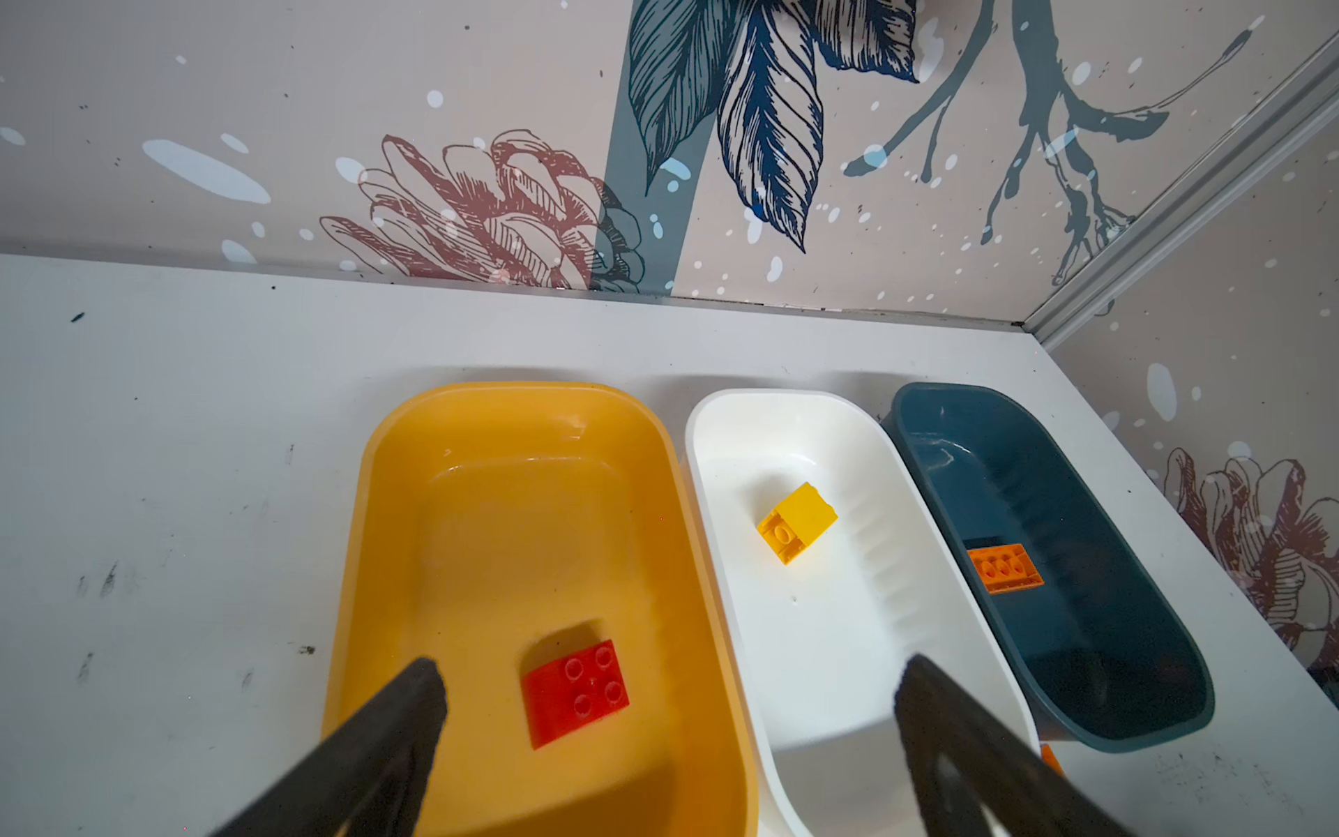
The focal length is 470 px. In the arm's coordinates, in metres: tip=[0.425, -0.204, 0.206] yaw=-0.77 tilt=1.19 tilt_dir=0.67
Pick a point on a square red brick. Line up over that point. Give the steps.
Square red brick: pixel (576, 692)
Going straight down, the gripper lands at: (558, 768)
Error right in the picture ≈ 0.003 m
Error up in the picture ≈ 0.028 m
Picture right, in the arm's axes = (cos(yaw), sin(yaw)) = (cos(-0.77), sin(-0.77)) = (0.718, -0.696)
Picture up, in the arm's axes = (-sin(yaw), cos(yaw)) = (0.696, 0.718)
Move = error right × picture right + error up × picture up = 0.003 × (0.718, -0.696) + 0.028 × (0.696, 0.718) = (0.022, 0.018) m
New position = tip + move = (0.425, -0.204) + (0.022, 0.018) = (0.447, -0.186) m
Distance to move = √(0.022² + 0.018²) = 0.028 m
Lined up to begin with (within 0.02 m)? 0.028 ≥ 0.02, so no
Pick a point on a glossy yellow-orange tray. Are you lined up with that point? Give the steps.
Glossy yellow-orange tray: pixel (405, 508)
Going straight down, the gripper lands at: (558, 768)
Error right in the picture ≈ -0.104 m
Error up in the picture ≈ 0.111 m
Picture right, in the arm's axes = (cos(yaw), sin(yaw)) = (cos(-0.77), sin(-0.77)) = (0.718, -0.696)
Picture up, in the arm's axes = (-sin(yaw), cos(yaw)) = (0.696, 0.718)
Move = error right × picture right + error up × picture up = -0.104 × (0.718, -0.696) + 0.111 × (0.696, 0.718) = (0.003, 0.152) m
New position = tip + move = (0.425, -0.204) + (0.003, 0.152) = (0.428, -0.052) m
Distance to move = √(0.003² + 0.152²) = 0.152 m
Lined up (within 0.02 m)? 0.152 ≥ 0.02, so no
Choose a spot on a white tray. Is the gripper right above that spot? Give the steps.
White tray: pixel (834, 653)
Going straight down, the gripper lands at: (558, 768)
Error right in the picture ≈ 0.169 m
Error up in the picture ≈ 0.060 m
Picture right, in the arm's axes = (cos(yaw), sin(yaw)) = (cos(-0.77), sin(-0.77)) = (0.718, -0.696)
Picture up, in the arm's axes = (-sin(yaw), cos(yaw)) = (0.696, 0.718)
Move = error right × picture right + error up × picture up = 0.169 × (0.718, -0.696) + 0.060 × (0.696, 0.718) = (0.163, -0.075) m
New position = tip + move = (0.425, -0.204) + (0.163, -0.075) = (0.588, -0.279) m
Distance to move = √(0.163² + (-0.075)²) = 0.179 m
Lined up (within 0.02 m)? 0.179 ≥ 0.02, so no
